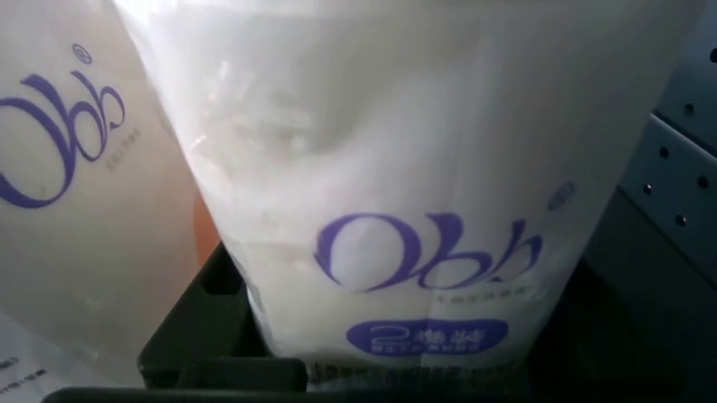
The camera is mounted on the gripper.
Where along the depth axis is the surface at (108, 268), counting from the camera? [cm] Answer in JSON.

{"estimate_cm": 9.5}

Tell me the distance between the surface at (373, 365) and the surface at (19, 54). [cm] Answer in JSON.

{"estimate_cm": 10.1}

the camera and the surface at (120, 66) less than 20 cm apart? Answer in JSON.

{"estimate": true}

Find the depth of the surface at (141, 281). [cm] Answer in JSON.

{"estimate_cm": 10.5}

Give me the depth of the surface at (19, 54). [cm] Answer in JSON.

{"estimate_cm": 7.9}

